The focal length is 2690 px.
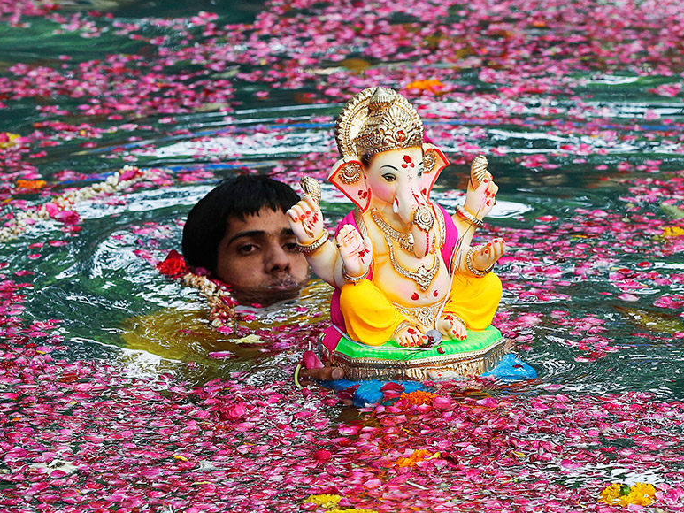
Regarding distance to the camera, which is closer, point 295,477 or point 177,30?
point 295,477

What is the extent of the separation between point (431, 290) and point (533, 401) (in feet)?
2.04

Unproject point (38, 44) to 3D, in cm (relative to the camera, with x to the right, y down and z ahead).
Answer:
(-259, -181, 2303)

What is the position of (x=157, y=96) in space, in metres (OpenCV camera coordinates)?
(-1.38, -1.20, 20.20)

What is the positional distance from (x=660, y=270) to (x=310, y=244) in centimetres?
375

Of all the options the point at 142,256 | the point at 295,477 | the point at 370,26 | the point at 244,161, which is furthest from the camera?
the point at 370,26

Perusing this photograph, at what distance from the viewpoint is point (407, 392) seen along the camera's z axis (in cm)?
1030

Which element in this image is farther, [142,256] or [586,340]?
[142,256]

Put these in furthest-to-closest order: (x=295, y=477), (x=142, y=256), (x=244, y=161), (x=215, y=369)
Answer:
(x=244, y=161), (x=142, y=256), (x=215, y=369), (x=295, y=477)

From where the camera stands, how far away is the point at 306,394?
10912 millimetres

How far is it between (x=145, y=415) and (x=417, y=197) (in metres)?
1.45

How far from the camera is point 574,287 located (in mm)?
13131

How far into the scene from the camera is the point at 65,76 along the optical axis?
841 inches

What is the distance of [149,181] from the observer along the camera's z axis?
17.0m

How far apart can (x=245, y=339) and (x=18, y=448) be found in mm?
2527

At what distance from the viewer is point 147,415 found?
10.8 m

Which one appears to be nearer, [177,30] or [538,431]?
[538,431]

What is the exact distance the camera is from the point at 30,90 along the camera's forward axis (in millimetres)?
20712

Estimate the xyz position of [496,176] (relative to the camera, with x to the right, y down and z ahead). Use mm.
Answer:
(956, -494, 16619)

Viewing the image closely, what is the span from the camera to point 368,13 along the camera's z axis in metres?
24.2

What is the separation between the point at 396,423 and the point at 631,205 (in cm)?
554

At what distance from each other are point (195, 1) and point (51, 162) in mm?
7473

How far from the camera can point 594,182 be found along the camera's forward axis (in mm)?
16266
